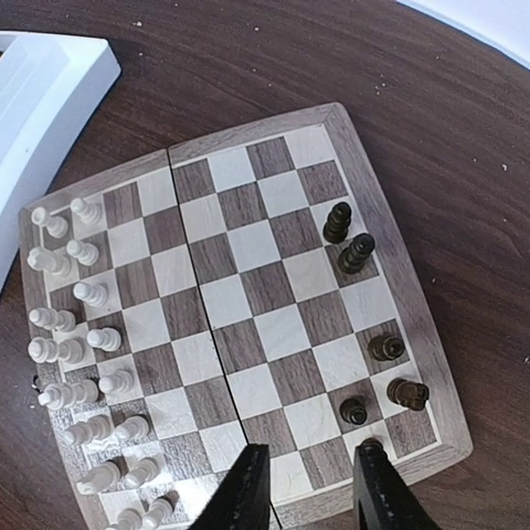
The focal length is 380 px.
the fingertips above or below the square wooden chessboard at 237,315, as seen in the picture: Below.
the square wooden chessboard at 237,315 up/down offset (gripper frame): Down: 1.6 inches.
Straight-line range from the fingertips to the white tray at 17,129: 15.8 inches.
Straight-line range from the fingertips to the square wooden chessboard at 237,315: 6.1 inches.
